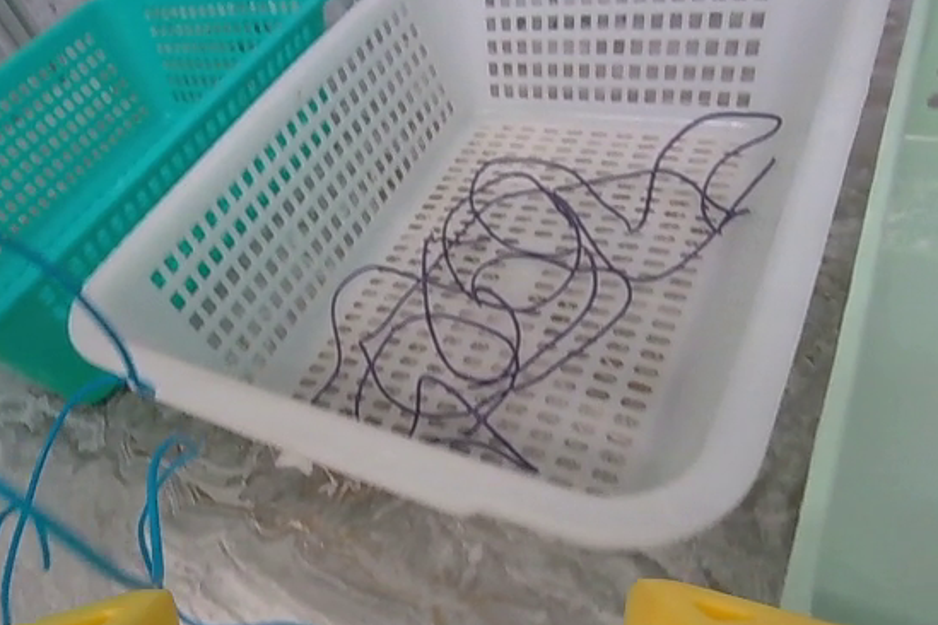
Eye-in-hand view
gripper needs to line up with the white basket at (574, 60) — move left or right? right
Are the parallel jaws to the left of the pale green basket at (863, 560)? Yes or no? Yes
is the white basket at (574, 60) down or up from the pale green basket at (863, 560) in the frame up
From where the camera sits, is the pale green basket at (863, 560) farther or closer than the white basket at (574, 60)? closer
